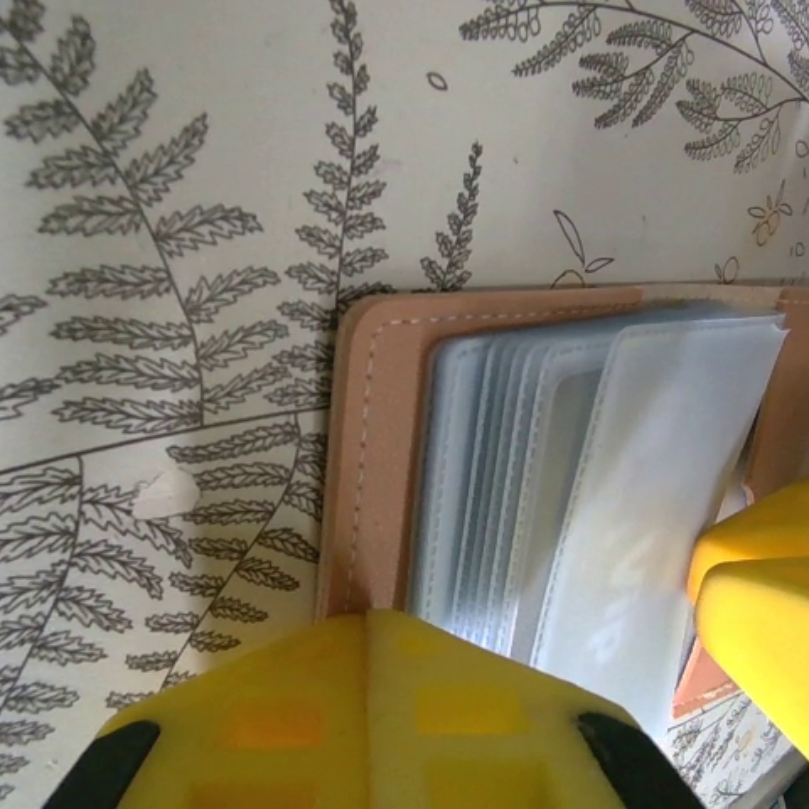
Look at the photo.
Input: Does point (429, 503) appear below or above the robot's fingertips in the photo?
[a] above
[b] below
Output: [a] above
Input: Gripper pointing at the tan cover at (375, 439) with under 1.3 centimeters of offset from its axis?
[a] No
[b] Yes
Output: [a] No
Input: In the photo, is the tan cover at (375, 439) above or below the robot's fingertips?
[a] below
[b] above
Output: [b] above
